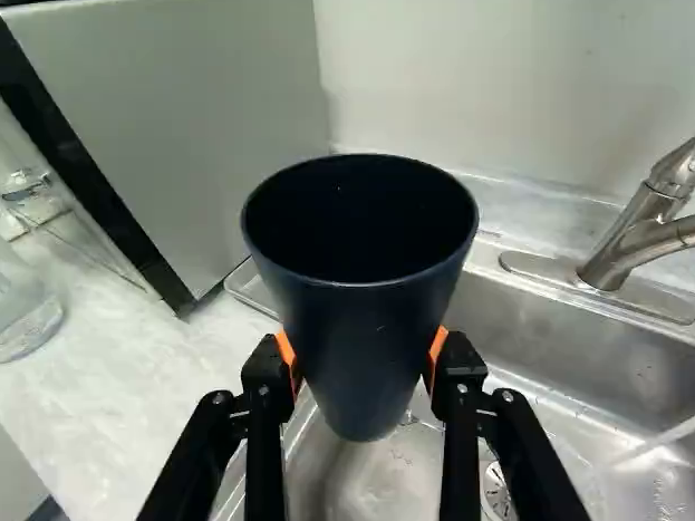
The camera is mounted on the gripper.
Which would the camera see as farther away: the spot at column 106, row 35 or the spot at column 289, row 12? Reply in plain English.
Of the pair the spot at column 106, row 35 and the spot at column 289, row 12, the one farther out is the spot at column 289, row 12.
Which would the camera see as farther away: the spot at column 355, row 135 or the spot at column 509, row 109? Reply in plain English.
Of the pair the spot at column 355, row 135 and the spot at column 509, row 109, the one farther out is the spot at column 355, row 135.
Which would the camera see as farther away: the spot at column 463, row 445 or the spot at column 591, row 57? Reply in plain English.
Of the pair the spot at column 463, row 445 and the spot at column 591, row 57, the one farther out is the spot at column 591, row 57.
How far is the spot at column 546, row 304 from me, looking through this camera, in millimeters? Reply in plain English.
Seen from the camera, the spot at column 546, row 304 lies at a depth of 379 mm.
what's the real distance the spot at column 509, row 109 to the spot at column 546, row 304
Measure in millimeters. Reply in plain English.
The straight-line distance between the spot at column 509, row 109 and the spot at column 546, row 304 is 295 mm.
